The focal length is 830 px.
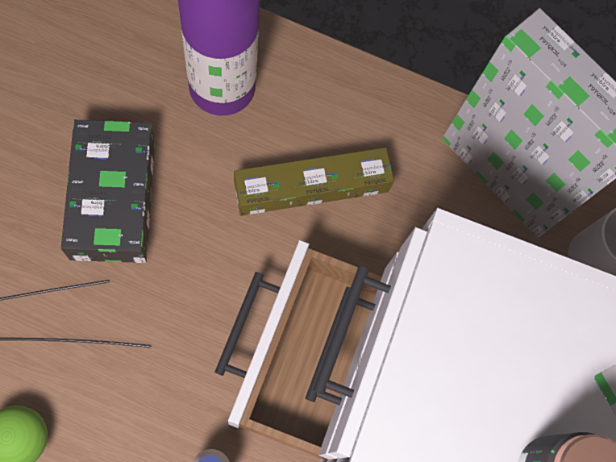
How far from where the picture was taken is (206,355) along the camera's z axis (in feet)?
3.24

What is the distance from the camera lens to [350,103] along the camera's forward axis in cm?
109.5

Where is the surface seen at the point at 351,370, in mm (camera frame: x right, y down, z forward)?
(45, 144, 854)

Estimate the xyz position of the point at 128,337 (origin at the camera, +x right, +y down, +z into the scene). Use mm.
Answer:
(-214, 127, 985)

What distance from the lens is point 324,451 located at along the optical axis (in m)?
0.81

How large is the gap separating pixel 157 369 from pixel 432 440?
1.302 ft

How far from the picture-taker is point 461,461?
2.288 feet

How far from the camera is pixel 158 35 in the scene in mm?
1099

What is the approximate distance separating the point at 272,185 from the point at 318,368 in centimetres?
26.0

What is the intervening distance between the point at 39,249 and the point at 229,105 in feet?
0.96

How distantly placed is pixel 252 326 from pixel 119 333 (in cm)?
15.9

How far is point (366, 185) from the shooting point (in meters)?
1.02

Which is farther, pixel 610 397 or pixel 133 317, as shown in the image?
pixel 133 317

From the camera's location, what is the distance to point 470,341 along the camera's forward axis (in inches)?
28.61

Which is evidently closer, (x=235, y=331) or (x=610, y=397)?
(x=610, y=397)

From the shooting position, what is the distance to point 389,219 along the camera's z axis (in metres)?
1.05
